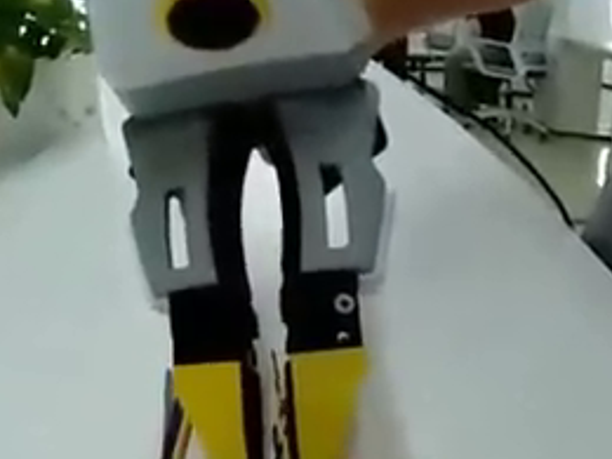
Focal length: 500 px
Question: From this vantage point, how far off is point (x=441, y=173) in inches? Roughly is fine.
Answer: about 16 inches

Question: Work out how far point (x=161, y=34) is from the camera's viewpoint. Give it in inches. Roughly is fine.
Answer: about 5 inches

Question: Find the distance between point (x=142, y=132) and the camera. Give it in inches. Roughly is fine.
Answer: about 6 inches

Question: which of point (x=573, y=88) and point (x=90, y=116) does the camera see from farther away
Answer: point (x=573, y=88)

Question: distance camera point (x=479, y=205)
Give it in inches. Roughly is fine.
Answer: about 13 inches

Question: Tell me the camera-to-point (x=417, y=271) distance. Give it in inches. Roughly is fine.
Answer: about 10 inches

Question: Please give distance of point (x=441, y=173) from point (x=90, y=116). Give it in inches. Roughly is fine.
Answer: about 19 inches

